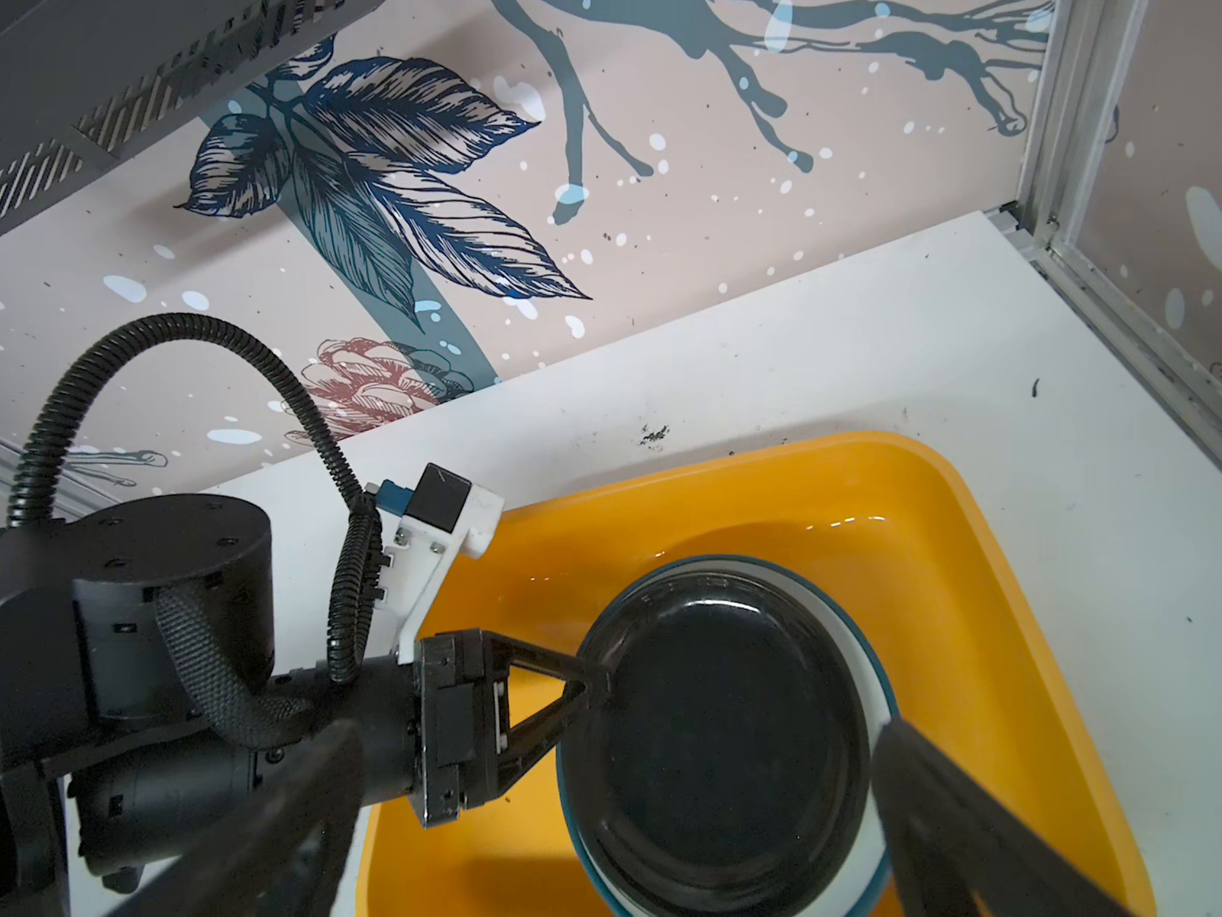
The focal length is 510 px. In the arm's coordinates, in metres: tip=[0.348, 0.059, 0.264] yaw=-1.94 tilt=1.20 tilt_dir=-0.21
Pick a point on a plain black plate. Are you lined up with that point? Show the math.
Plain black plate: at (722, 738)
Where the gripper would land if it went straight down: (779, 852)
Error right in the image ≈ -0.021 m
Error up in the image ≈ 0.046 m
Image right, in the arm's axes = (cos(yaw), sin(yaw)) = (cos(-1.94), sin(-1.94)) = (-0.361, -0.933)
Image up, in the arm's axes = (-sin(yaw), cos(yaw)) = (0.933, -0.361)
Move = error right * image right + error up * image up = -0.021 * (-0.361, -0.933) + 0.046 * (0.933, -0.361) = (0.050, 0.003) m
New position = tip + move = (0.348, 0.059) + (0.050, 0.003) = (0.398, 0.062) m
Length of the move = sqrt(0.050^2 + 0.003^2) = 0.050 m
Lined up (within 0.02 m)? 0.050 >= 0.02, so no
